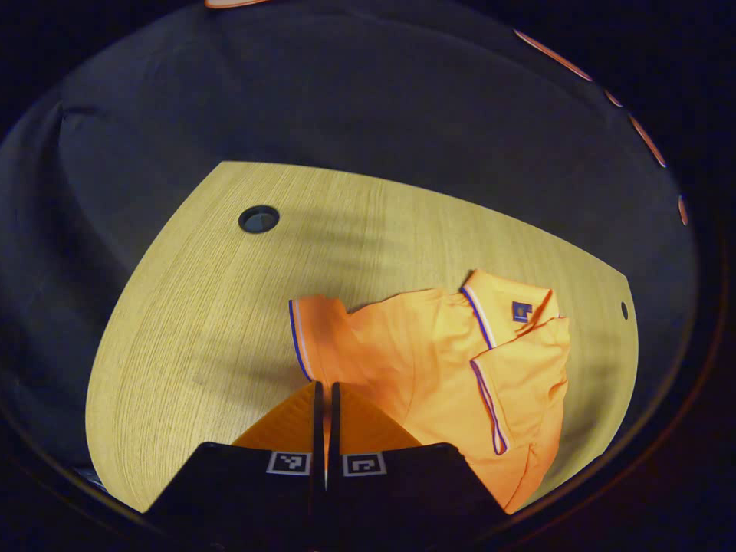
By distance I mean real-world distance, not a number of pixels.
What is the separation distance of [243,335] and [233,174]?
32.7cm

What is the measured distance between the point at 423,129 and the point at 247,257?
30.3 centimetres

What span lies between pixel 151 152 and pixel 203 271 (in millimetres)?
301

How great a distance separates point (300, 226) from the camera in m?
0.312

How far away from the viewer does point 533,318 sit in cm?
28.3

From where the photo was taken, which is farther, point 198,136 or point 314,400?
point 198,136

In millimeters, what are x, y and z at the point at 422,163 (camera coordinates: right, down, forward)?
(89, -192, 331)

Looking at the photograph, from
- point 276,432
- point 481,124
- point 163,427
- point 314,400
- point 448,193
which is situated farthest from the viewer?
point 448,193

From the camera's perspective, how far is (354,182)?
1.236ft

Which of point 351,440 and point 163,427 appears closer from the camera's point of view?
point 351,440

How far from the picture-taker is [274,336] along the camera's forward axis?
0.746 feet

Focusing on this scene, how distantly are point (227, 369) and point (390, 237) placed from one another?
268 millimetres

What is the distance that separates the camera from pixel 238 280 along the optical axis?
0.255 metres

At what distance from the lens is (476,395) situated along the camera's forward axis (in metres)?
0.221

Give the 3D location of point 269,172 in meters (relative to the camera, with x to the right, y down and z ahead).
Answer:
(-0.163, -0.208, 0.365)

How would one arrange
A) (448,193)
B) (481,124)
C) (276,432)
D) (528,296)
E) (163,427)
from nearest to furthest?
1. (276,432)
2. (163,427)
3. (481,124)
4. (528,296)
5. (448,193)

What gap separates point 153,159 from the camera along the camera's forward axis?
263mm

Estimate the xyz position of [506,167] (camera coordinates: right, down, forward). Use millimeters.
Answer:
(221, -187, 300)

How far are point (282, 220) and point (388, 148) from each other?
19.5cm

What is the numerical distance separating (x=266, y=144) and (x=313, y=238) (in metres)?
0.208

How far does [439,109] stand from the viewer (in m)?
0.234

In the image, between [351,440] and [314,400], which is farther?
[314,400]

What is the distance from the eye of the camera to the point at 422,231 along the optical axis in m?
0.341
